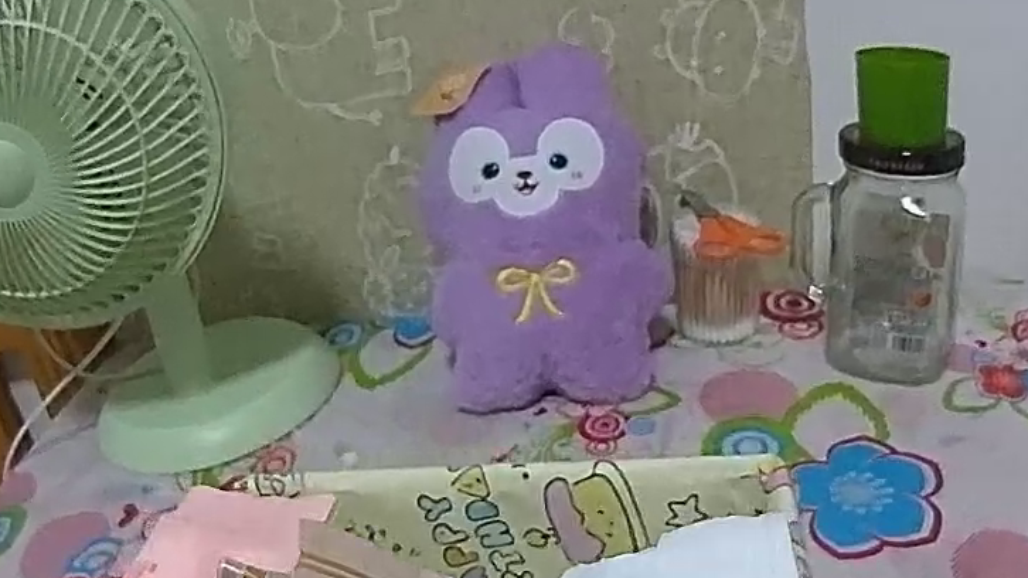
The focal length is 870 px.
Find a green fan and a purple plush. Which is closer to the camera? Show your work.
Green fan: at (37, 182), depth ~ 35.9 cm
Purple plush: at (540, 231), depth ~ 48.0 cm
Depths: 35.9 < 48.0
Answer: green fan
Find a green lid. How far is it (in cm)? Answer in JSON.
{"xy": [905, 98], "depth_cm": 40.9}
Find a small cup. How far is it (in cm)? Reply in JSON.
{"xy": [720, 281], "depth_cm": 52.6}
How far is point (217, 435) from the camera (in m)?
0.50
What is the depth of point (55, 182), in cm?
36.3
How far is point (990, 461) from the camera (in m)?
0.41
